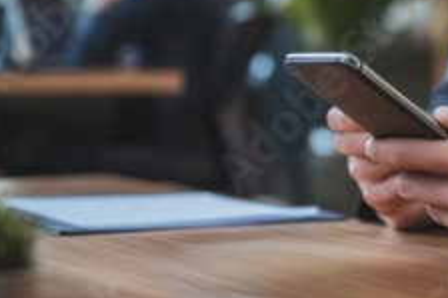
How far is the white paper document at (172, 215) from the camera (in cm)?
146.5
